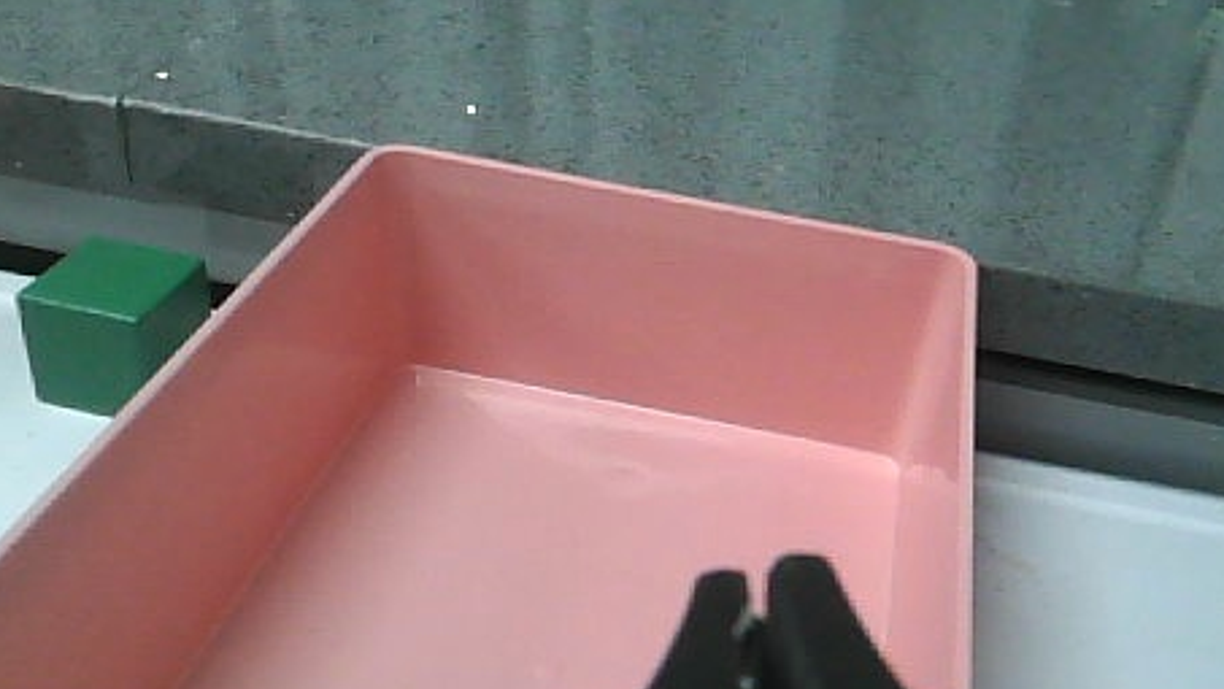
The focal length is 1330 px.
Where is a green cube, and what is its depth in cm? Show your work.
Position in the image: (117, 306)
Edge pixels: (35, 384), (167, 252)
Span in pixels = sqrt((167 - 35)^2 + (384 - 252)^2) = 187 px
True span: about 7.0 cm
Distance from the camera = focal length * true span / span in pixels = 1330 * 7.0 / 187 = 49.8 cm
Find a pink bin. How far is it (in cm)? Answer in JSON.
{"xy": [309, 644], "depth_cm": 43.1}
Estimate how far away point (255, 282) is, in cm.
43.1
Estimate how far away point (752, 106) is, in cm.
62.3
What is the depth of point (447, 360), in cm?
56.2
